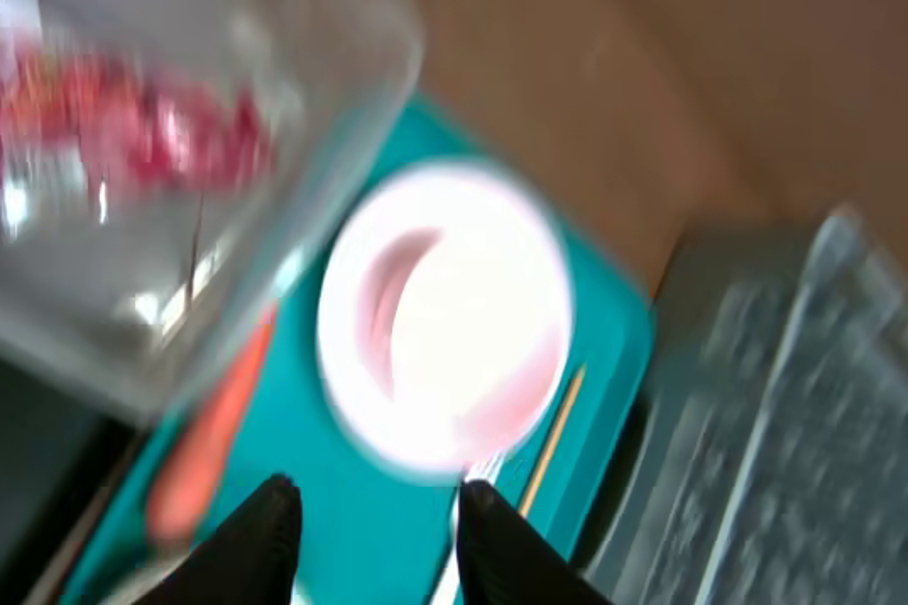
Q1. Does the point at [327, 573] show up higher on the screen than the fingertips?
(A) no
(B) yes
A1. A

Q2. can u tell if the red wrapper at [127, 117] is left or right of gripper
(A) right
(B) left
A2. B

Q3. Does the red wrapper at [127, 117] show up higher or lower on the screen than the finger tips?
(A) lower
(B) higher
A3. B

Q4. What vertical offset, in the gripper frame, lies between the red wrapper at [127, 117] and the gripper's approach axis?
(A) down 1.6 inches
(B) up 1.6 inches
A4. B

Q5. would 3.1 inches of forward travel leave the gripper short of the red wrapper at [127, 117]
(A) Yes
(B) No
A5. A

